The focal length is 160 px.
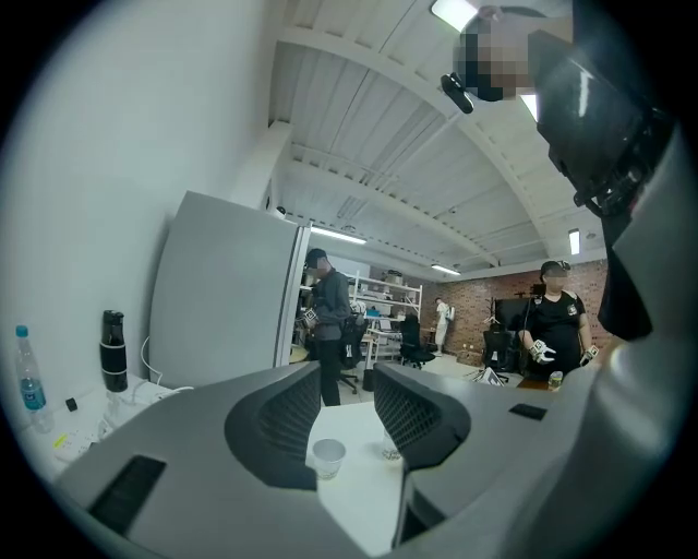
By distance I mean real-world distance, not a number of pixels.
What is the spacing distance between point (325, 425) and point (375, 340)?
312.2 centimetres

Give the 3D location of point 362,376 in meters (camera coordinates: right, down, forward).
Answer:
(0.241, 1.673, 2.621)

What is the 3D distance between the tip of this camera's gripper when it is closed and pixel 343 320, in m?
1.32

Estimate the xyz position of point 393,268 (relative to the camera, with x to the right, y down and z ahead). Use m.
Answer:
(1.294, -0.350, 4.692)

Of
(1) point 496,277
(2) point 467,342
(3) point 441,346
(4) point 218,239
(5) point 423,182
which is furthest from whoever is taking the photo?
(3) point 441,346

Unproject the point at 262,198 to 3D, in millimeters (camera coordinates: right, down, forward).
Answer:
(-726, -689, 1209)

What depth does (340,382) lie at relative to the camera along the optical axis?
229.4 cm

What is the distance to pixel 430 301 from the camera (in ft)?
18.34

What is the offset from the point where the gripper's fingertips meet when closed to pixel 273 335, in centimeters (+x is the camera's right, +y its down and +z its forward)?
(-30.7, 16.7, 49.0)

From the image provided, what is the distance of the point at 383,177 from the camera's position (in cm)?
203.6

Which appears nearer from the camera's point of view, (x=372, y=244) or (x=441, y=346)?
(x=372, y=244)

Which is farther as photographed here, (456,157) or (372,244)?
(372,244)

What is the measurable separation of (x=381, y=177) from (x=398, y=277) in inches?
104.50

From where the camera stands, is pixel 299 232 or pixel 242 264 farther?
pixel 299 232

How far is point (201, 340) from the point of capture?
0.46 m

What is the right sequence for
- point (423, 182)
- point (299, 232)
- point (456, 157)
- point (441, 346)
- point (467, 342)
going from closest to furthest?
point (299, 232) < point (456, 157) < point (423, 182) < point (467, 342) < point (441, 346)

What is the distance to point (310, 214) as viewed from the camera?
3.32 metres

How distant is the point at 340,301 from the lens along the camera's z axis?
1.41 m

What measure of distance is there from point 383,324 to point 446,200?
279.3cm

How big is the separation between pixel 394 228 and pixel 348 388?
3157 mm

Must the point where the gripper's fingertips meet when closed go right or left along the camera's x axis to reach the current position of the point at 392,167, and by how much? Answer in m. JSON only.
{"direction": "right", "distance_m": 0.553}

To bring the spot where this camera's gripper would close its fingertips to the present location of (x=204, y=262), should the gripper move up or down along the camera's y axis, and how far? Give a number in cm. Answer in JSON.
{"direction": "up", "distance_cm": 11.7}

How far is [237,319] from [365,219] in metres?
3.15

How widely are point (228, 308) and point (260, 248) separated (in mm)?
258

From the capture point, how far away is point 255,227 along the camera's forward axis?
23.32 inches

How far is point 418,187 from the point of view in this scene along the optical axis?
2.11 m

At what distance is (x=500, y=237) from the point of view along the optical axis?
276.7 centimetres
